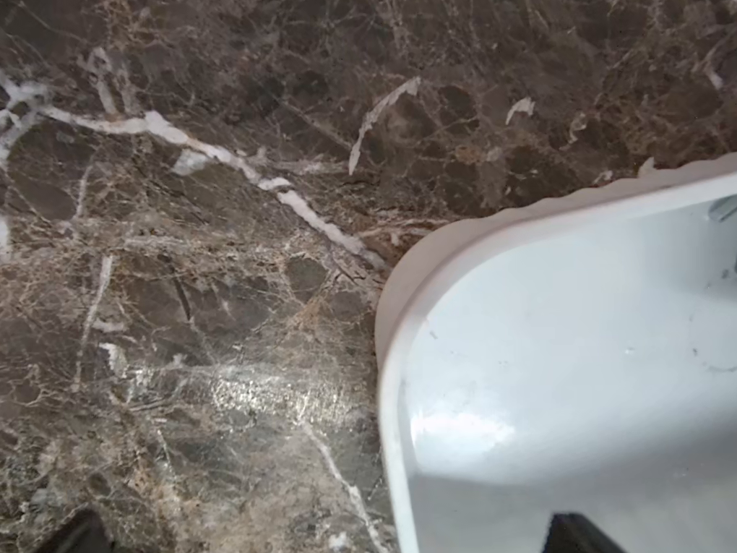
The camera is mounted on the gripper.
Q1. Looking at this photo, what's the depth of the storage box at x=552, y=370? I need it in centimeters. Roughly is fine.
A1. Around 22 centimeters.

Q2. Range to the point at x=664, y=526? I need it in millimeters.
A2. Around 228 millimeters.

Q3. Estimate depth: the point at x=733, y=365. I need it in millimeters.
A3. Around 238 millimeters.

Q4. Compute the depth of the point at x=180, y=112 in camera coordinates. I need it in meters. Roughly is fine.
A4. Around 0.17 meters.

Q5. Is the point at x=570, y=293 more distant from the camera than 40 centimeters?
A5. No.

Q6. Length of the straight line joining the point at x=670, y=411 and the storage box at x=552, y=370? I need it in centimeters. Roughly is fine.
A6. Around 6 centimeters.

